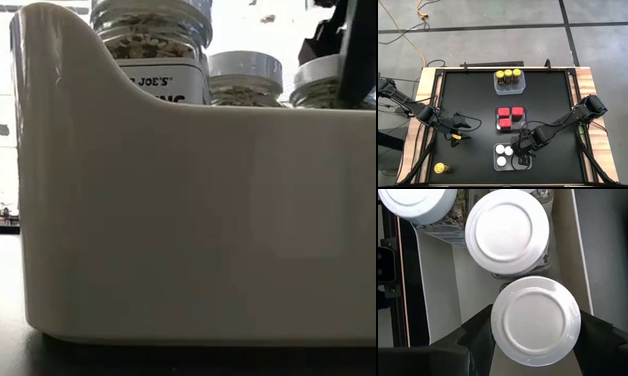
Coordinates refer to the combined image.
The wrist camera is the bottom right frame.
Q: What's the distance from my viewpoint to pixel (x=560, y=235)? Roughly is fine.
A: 16 centimeters
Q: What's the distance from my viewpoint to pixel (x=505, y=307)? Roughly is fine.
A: 8 centimeters
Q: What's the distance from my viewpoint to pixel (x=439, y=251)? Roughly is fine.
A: 19 centimeters
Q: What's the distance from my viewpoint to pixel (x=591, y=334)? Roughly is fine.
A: 7 centimeters
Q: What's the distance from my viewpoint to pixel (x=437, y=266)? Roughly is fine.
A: 18 centimeters
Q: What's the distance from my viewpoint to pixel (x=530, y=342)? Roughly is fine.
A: 8 centimeters
